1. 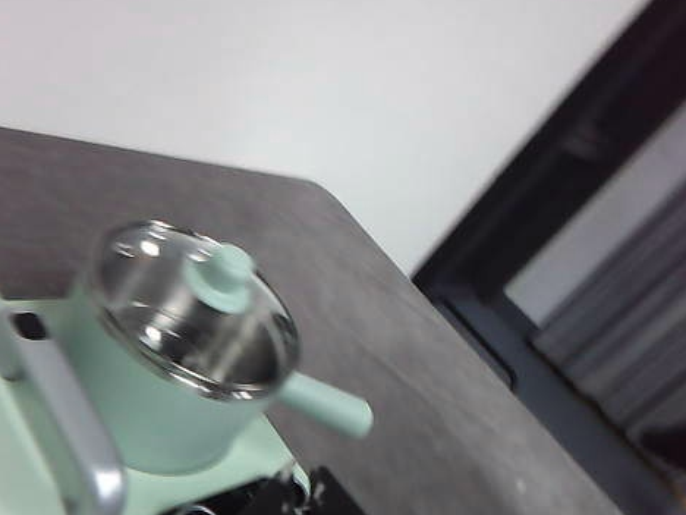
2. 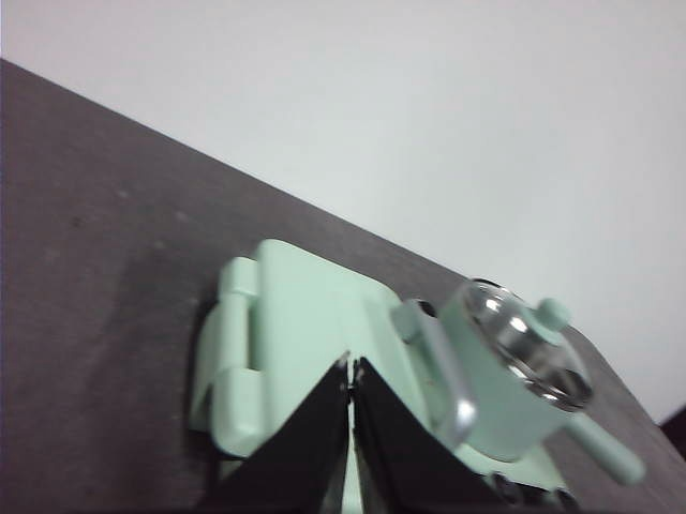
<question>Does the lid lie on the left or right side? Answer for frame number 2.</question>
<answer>right</answer>
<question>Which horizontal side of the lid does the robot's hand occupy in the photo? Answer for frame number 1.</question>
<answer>right</answer>
